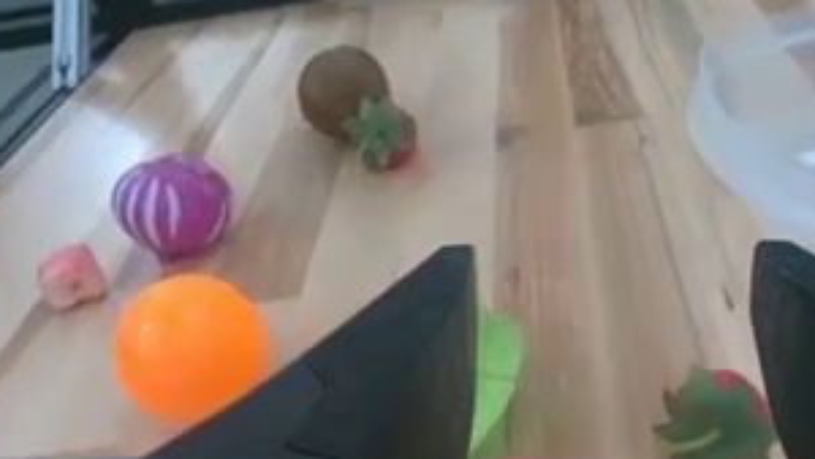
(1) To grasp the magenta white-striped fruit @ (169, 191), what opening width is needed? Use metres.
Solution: about 0.051 metres
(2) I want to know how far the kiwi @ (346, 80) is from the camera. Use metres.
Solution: about 0.493 metres
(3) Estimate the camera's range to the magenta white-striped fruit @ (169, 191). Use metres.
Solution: about 0.408 metres
